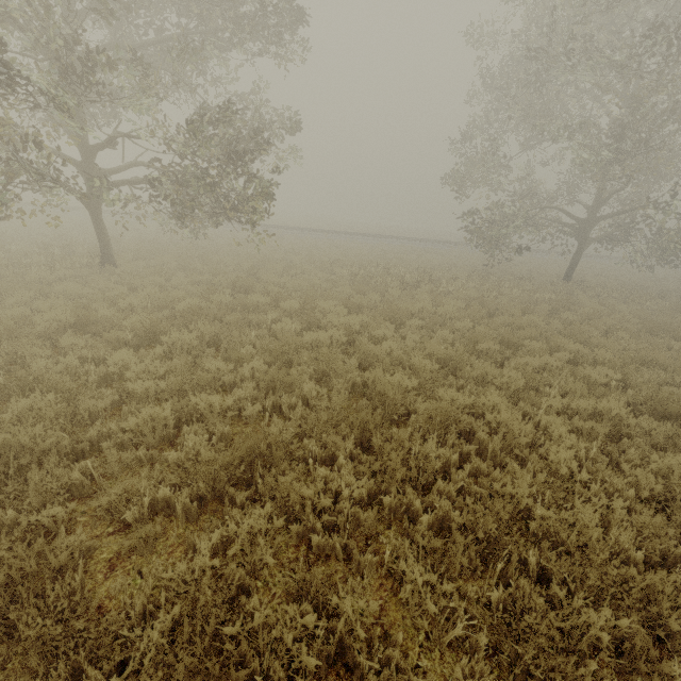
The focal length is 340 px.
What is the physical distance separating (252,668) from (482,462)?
3651 millimetres

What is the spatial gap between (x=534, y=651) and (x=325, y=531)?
2.09 m

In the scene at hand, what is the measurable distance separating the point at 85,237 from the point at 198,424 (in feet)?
61.2

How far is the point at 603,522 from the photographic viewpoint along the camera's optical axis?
4203mm

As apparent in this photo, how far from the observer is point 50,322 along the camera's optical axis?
7.20 metres

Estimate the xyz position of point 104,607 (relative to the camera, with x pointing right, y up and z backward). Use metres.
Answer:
(-2.03, -2.29, -2.93)

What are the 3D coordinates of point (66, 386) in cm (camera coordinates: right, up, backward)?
(-399, -67, -495)

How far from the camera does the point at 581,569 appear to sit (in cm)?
323

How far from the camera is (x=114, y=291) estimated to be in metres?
9.51

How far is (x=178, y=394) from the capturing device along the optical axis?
218 inches

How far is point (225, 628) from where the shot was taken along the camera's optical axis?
2.35m

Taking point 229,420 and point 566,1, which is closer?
point 229,420

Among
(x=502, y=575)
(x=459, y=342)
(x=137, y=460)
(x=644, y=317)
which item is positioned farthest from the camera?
(x=644, y=317)

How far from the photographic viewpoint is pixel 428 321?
10.5m

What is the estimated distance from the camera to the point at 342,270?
50.1ft

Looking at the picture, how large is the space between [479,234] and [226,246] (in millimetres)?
13942

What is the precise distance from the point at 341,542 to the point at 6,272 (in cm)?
1216

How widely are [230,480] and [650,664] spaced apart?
4.13 metres

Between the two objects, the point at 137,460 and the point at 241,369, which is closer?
the point at 137,460

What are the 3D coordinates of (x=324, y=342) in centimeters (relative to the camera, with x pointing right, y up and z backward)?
(-37, -4, -772)

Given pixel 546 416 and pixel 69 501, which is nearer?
pixel 69 501

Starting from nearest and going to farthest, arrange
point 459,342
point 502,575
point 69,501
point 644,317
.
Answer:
point 502,575, point 69,501, point 459,342, point 644,317

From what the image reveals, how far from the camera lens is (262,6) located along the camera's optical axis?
1022 centimetres
